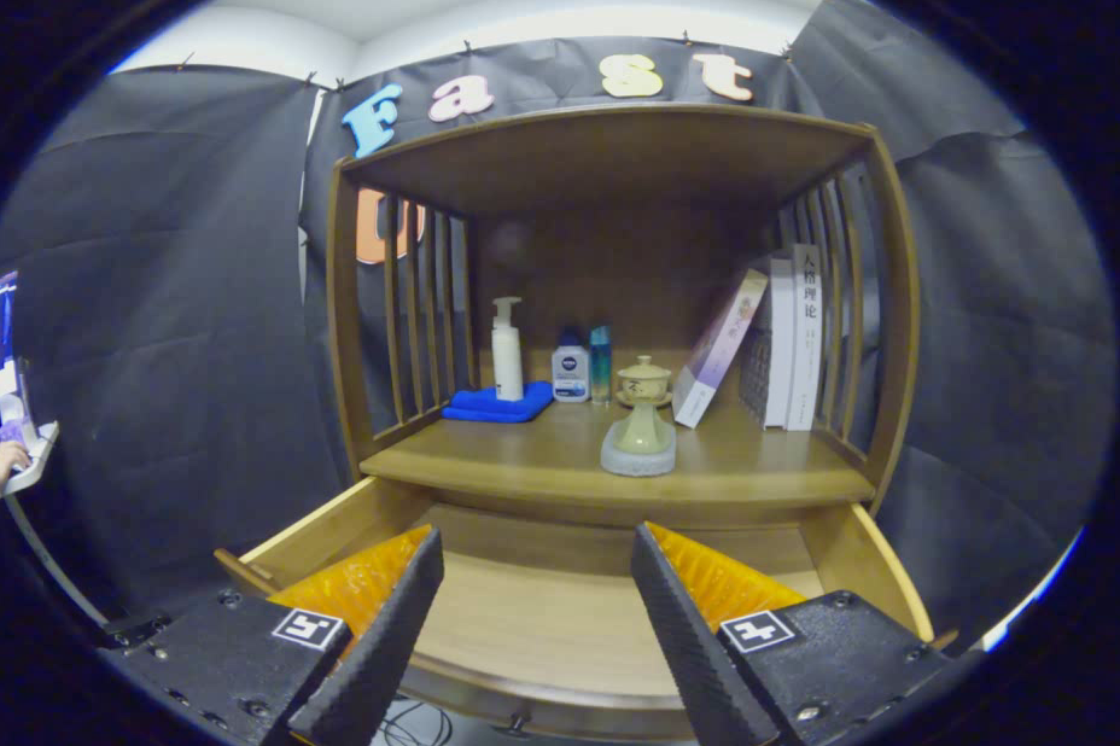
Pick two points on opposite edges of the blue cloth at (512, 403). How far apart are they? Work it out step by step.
Physical span ≈ 16.9 cm
Opposite edges: (442, 413), (552, 398)
Span in the image = √((552 − 442)² + (413 − 398)²) = 111 px
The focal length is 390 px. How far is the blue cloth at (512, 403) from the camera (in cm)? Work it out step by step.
Distance from the camera = focal length × physical span ÷ span in the image = 390 × 16.9 ÷ 111 = 59.4 cm
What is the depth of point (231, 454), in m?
0.803
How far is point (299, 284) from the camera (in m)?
0.992
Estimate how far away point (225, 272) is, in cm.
74.4
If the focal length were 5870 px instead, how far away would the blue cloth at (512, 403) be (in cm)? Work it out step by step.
Distance from the camera = focal length × physical span ÷ span in the image = 5870 × 16.9 ÷ 111 = 893.7 cm
